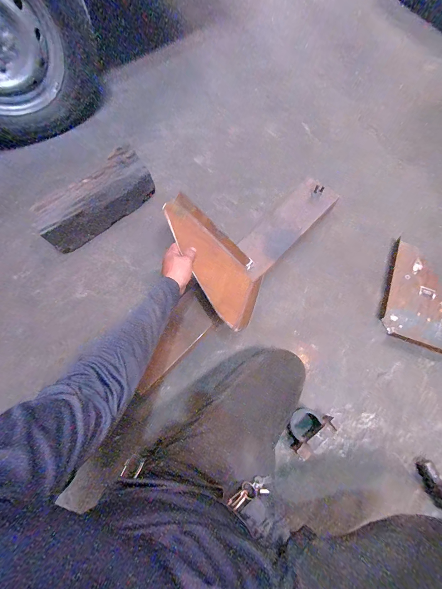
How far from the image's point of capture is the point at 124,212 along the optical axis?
0.922 meters

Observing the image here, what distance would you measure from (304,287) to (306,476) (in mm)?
522

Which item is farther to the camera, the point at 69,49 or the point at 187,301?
the point at 69,49

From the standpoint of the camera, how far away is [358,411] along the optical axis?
2.371 feet

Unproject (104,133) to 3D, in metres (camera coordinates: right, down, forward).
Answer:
(-0.481, -0.670, 1.105)

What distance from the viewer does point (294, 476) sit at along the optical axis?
26.51 inches

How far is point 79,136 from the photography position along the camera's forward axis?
1119 mm

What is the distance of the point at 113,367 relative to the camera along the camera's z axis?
41.1 centimetres

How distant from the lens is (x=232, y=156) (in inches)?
42.26

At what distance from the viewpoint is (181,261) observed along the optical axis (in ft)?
1.930

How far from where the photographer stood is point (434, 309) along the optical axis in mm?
804

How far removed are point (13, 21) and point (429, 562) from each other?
1589 millimetres

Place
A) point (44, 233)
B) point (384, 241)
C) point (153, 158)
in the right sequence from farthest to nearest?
point (153, 158), point (384, 241), point (44, 233)

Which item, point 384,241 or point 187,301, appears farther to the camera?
point 384,241

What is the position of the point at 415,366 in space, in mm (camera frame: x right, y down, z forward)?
(550, 203, 752)

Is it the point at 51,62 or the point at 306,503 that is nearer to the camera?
the point at 306,503

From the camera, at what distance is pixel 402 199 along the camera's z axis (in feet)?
3.397

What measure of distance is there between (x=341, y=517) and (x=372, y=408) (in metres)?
0.272

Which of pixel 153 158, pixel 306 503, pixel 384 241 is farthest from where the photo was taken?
pixel 153 158

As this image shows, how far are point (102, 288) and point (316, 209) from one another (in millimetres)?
743

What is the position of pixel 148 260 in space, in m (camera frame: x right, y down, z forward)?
(-0.245, -0.114, 0.899)

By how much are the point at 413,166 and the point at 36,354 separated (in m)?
1.444

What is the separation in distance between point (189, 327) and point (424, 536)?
1.976ft
